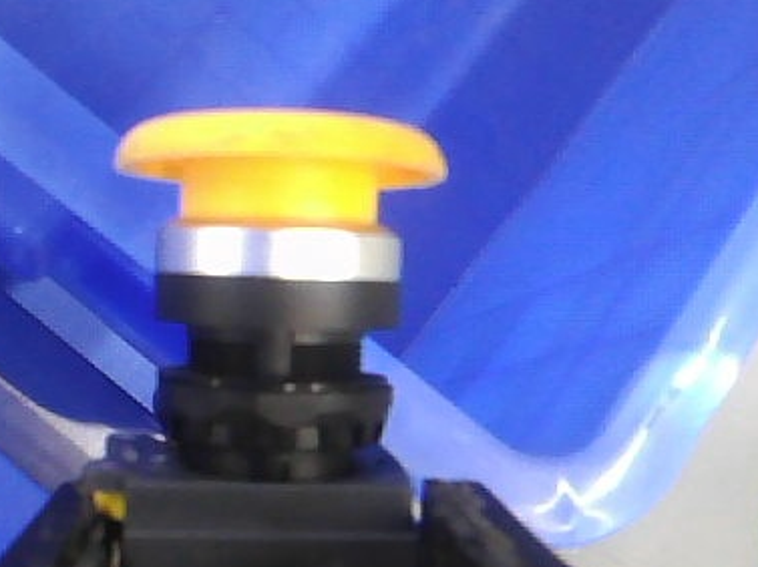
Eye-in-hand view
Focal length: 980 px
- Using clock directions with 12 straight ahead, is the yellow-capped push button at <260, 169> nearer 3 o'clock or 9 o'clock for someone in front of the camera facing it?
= 3 o'clock
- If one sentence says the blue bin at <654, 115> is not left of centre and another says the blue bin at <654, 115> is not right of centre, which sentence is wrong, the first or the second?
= the second
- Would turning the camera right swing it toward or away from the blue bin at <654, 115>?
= toward
